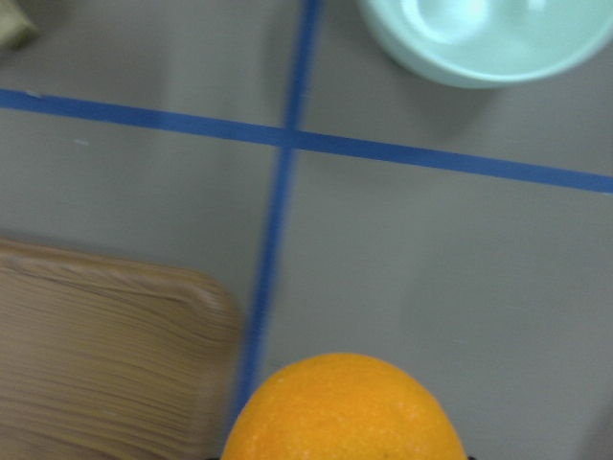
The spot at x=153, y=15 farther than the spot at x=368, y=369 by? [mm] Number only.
109

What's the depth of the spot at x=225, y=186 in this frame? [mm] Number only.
243

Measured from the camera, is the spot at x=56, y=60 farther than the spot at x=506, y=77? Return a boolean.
true

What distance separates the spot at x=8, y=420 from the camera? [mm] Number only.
218

